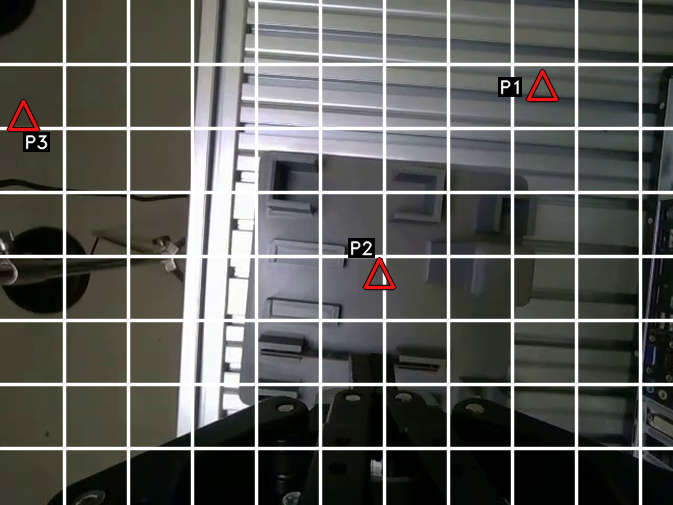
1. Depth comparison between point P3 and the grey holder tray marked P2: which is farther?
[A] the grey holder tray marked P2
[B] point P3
B
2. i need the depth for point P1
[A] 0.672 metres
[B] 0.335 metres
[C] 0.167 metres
B
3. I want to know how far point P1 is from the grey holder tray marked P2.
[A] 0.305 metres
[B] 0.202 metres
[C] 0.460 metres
B
